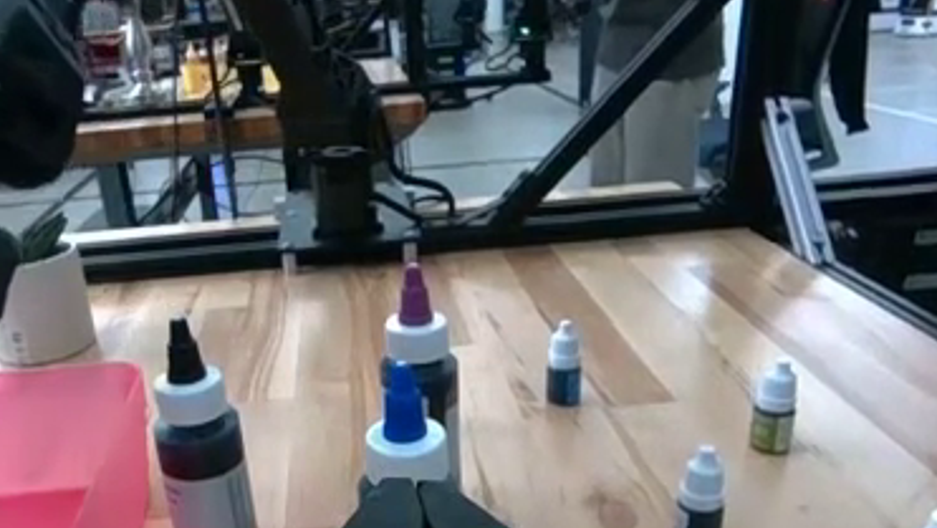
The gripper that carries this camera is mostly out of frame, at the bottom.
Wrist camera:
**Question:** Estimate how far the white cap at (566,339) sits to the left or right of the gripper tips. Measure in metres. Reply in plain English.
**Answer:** Centering the tool tip on the white cap at (566,339) calls for a sideways translation of 0.109 metres right.

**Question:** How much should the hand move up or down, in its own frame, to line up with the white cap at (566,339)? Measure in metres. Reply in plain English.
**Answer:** The up/down move of the end effector in its own frame that lines it up with the white cap at (566,339) is 0.080 metres down.

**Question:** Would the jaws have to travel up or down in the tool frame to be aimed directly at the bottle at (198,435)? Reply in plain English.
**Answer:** For pointing at the bottle at (198,435), the required vertical shift in the gripper's own frame is down.

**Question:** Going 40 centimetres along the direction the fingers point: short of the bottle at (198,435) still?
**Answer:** no

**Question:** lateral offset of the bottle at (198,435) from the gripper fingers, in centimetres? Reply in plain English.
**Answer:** With respect to the gripper tips, the lateral displacement of the bottle at (198,435) is 7.2 centimetres left.

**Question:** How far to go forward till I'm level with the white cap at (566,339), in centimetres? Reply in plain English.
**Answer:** Counting only the direction the gripper points, the white cap at (566,339) is ahead of the jaw tips by 34.7 centimetres.

